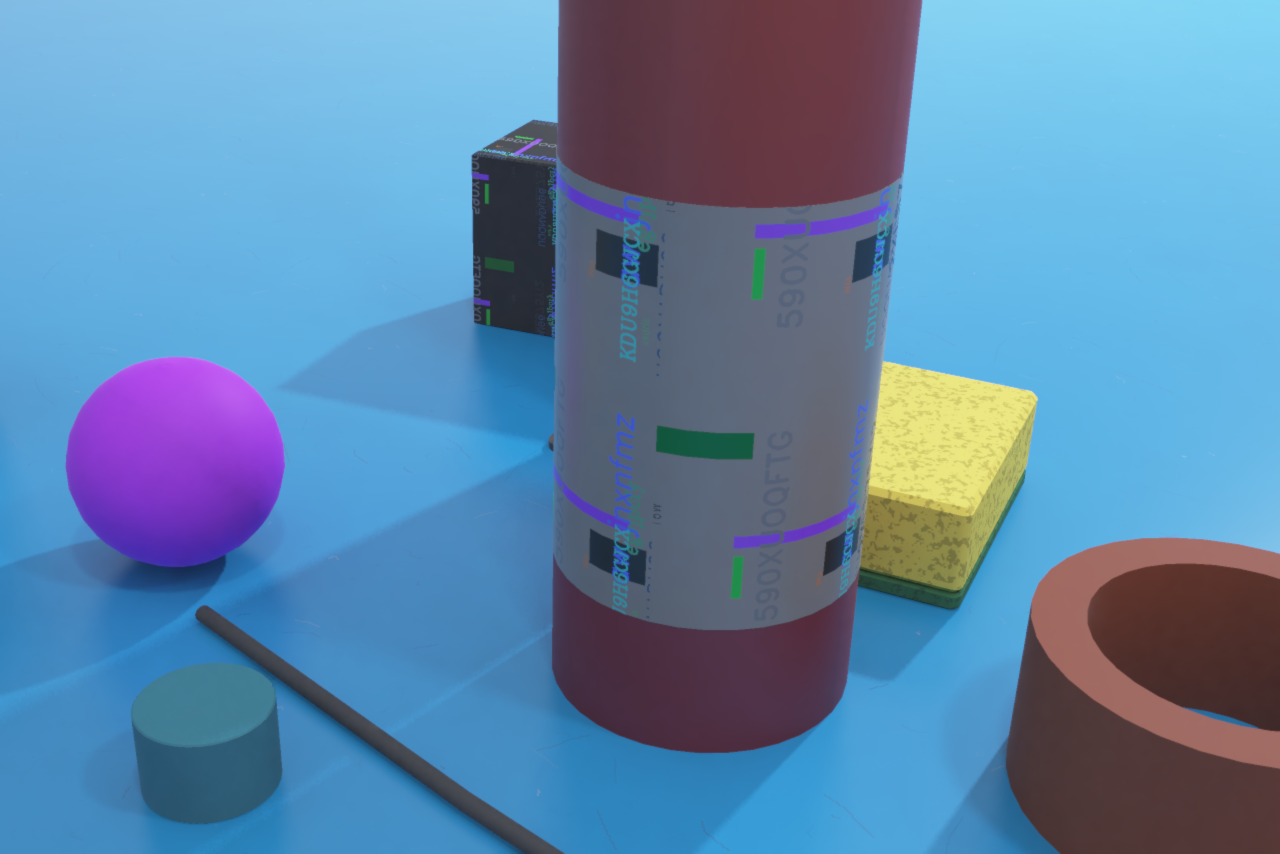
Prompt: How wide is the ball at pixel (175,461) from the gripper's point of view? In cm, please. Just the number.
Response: 6.5

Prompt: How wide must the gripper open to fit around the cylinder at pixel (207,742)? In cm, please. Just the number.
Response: 3.5

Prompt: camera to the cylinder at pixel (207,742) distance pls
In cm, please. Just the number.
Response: 38.1

